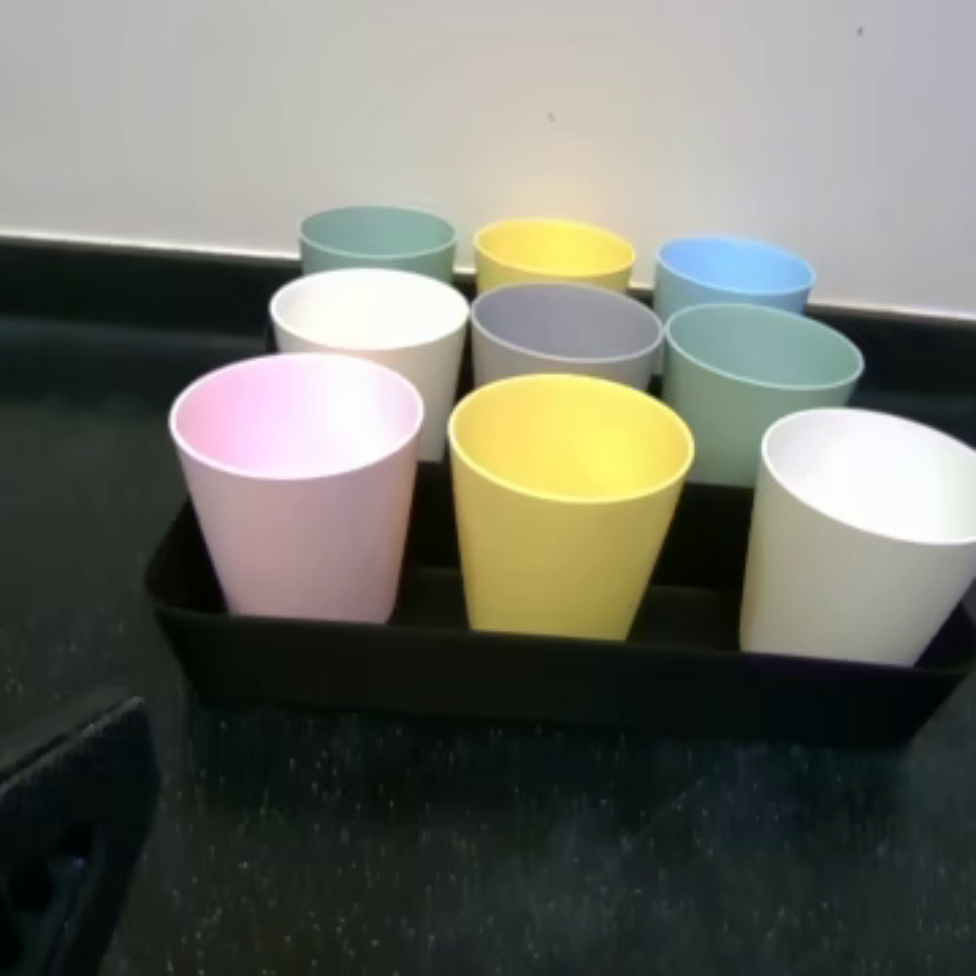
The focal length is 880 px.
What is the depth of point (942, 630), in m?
0.283
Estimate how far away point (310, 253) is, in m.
0.393
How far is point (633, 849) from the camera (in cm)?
25.1
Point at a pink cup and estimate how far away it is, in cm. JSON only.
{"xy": [302, 489], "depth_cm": 24.0}
